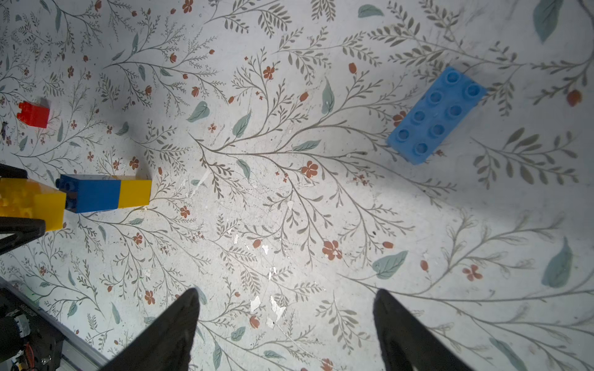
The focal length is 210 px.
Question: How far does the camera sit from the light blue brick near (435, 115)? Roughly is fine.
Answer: About 16 centimeters from the camera.

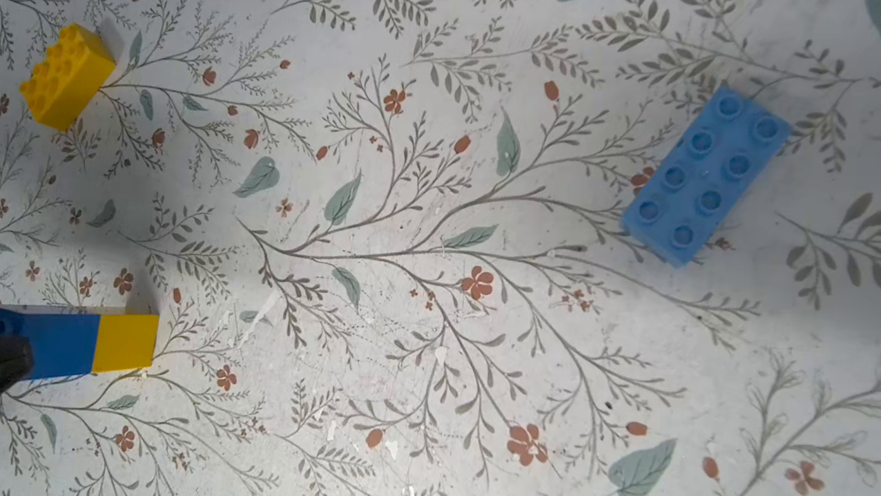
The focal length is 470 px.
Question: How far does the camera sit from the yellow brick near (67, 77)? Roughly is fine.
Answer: About 32 centimeters from the camera.

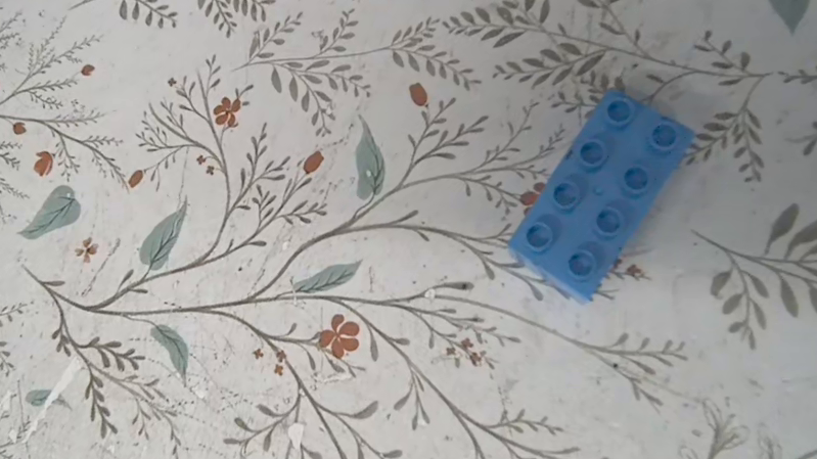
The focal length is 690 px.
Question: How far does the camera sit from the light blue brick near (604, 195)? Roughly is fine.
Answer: About 24 centimeters from the camera.

